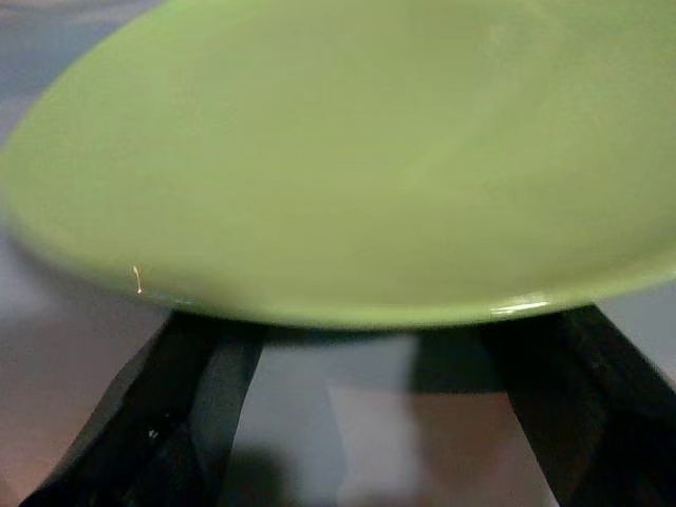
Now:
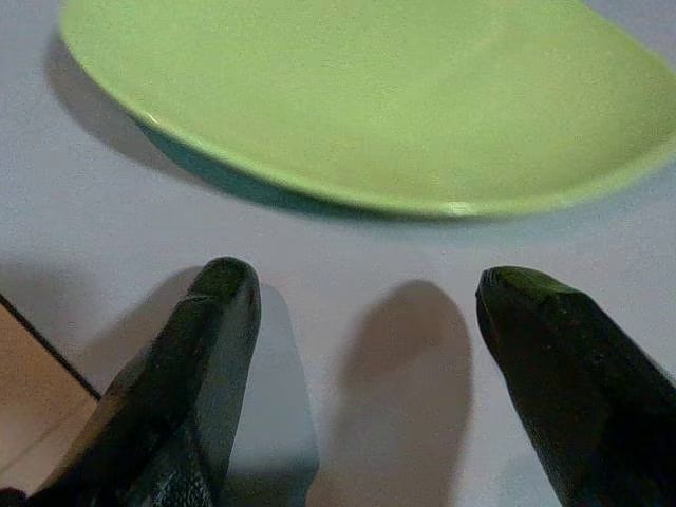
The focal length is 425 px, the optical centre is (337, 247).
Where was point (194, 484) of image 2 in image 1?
on the gripper
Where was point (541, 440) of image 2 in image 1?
on the gripper
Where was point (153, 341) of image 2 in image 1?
on the gripper
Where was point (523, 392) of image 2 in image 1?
on the gripper
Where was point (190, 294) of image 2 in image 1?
on the gripper
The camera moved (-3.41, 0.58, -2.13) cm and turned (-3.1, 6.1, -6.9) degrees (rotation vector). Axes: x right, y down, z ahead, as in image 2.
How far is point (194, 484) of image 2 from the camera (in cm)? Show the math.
Same point in image 1: it moves with the camera, so can't triangulate
Estimated depth ≈ 6.2 cm
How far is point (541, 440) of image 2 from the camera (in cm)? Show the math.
Same point in image 1: it moves with the camera, so can't triangulate
Estimated depth ≈ 7.4 cm
